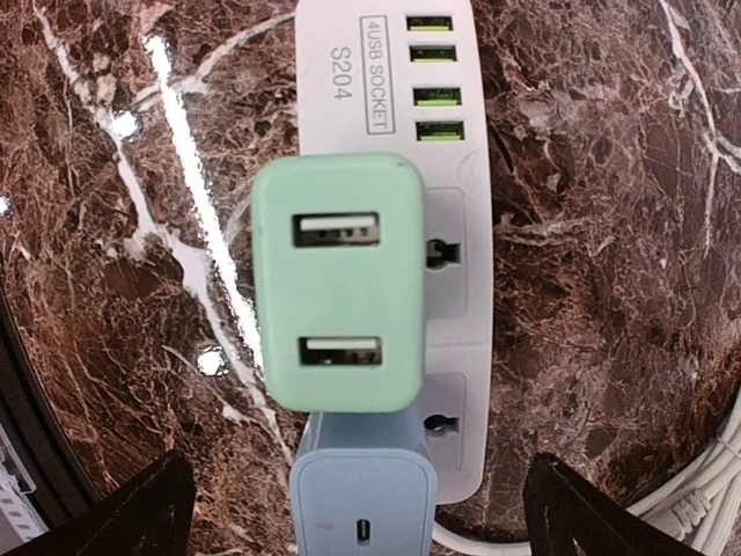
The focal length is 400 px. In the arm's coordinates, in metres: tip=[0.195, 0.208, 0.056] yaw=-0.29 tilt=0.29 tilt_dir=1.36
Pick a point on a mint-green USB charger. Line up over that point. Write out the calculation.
Mint-green USB charger: at (336, 299)
Where the gripper would land: (361, 480)
Offset right in the picture: about -0.002 m
Offset up in the picture: about 0.054 m
Picture right, in the arm's axes = (cos(yaw), sin(yaw)) = (cos(-0.29), sin(-0.29)) = (0.958, -0.286)
Picture up, in the arm's axes = (-sin(yaw), cos(yaw)) = (0.286, 0.958)
Move = offset right * picture right + offset up * picture up = -0.002 * (0.958, -0.286) + 0.054 * (0.286, 0.958) = (0.014, 0.052) m
Target = tip + move = (0.195, 0.208) + (0.014, 0.052) = (0.209, 0.260) m
Length of the move = sqrt(0.014^2 + 0.052^2) = 0.054 m
Lined up already (within 0.02 m)? 0.054 >= 0.02, so no
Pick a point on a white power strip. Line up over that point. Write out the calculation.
White power strip: at (394, 104)
Where the gripper would land: (361, 480)
Offset right in the picture: about 0.009 m
Offset up in the picture: about 0.095 m
Picture right, in the arm's axes = (cos(yaw), sin(yaw)) = (cos(-0.29), sin(-0.29)) = (0.958, -0.286)
Picture up, in the arm's axes = (-sin(yaw), cos(yaw)) = (0.286, 0.958)
Move = offset right * picture right + offset up * picture up = 0.009 * (0.958, -0.286) + 0.095 * (0.286, 0.958) = (0.036, 0.088) m
Target = tip + move = (0.195, 0.208) + (0.036, 0.088) = (0.231, 0.296) m
Length of the move = sqrt(0.036^2 + 0.088^2) = 0.095 m
Lined up already (within 0.02 m)? 0.095 >= 0.02, so no
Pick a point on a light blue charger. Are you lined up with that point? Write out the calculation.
Light blue charger: at (361, 504)
Where the gripper would land: (361, 480)
Offset right in the picture: about 0.001 m
Offset up in the picture: about 0.014 m (measured parallel to the ground, though from here the point appears below the landing spot)
Picture right, in the arm's axes = (cos(yaw), sin(yaw)) = (cos(-0.29), sin(-0.29)) = (0.958, -0.286)
Picture up, in the arm's axes = (-sin(yaw), cos(yaw)) = (0.286, 0.958)
Move = offset right * picture right + offset up * picture up = 0.001 * (0.958, -0.286) + 0.014 * (0.286, 0.958) = (0.005, 0.013) m
Target = tip + move = (0.195, 0.208) + (0.005, 0.013) = (0.200, 0.221) m
Length of the move = sqrt(0.005^2 + 0.013^2) = 0.014 m
Lined up (within 0.02 m)? 0.014 < 0.02, so yes
